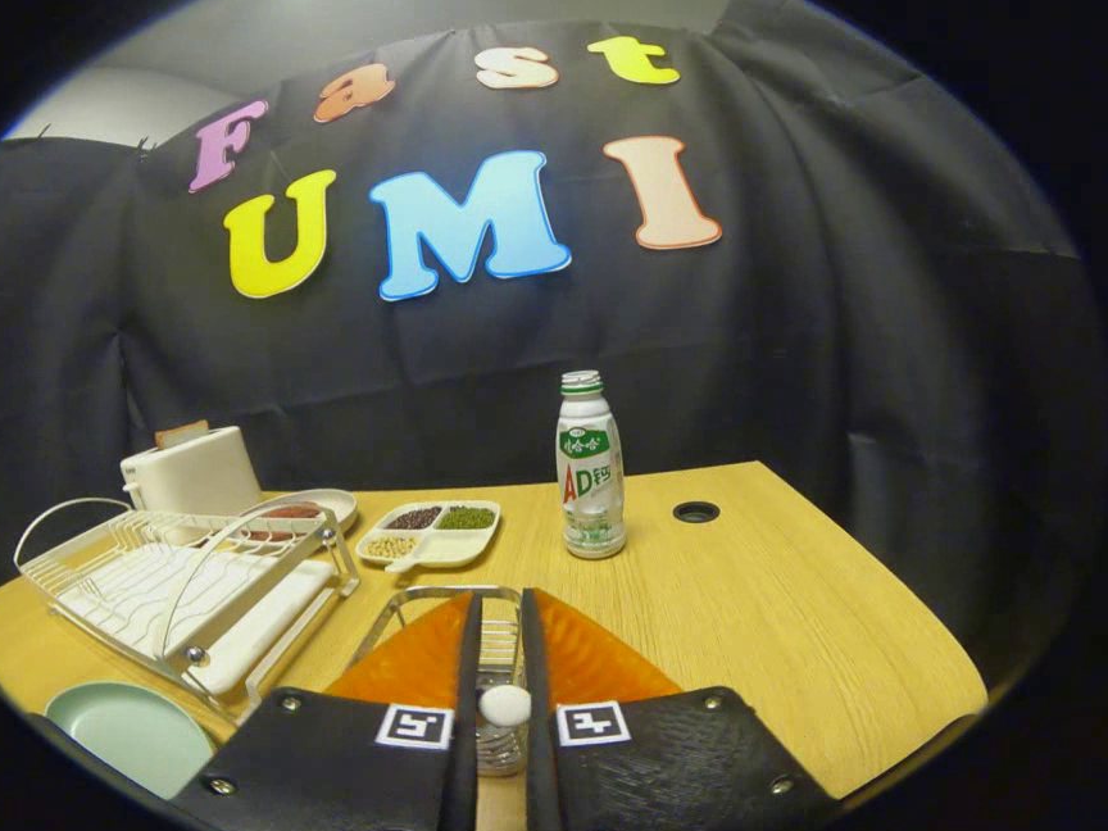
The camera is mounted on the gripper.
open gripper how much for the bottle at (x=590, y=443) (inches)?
2.3

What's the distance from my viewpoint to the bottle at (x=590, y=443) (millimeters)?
353

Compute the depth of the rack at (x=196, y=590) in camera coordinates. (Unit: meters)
0.324

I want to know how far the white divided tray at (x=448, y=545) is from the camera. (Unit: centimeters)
42.7

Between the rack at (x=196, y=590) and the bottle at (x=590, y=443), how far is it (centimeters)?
43.9

